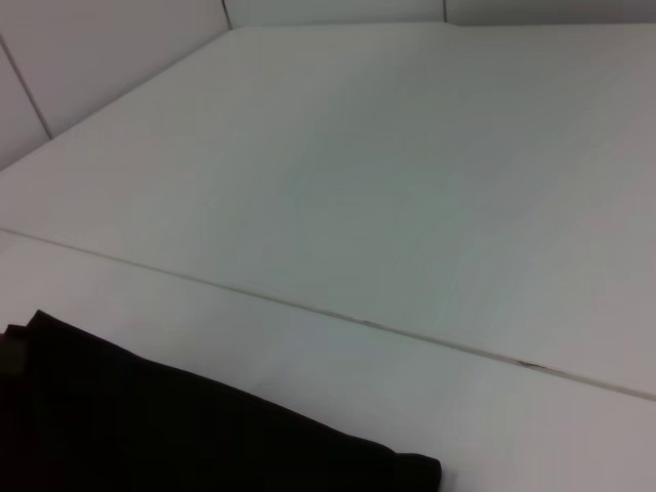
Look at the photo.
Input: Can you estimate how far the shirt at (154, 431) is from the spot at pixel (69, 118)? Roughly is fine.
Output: 25 inches.
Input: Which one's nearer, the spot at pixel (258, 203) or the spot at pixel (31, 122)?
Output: The spot at pixel (258, 203).
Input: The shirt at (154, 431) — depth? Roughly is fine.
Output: 15 inches.
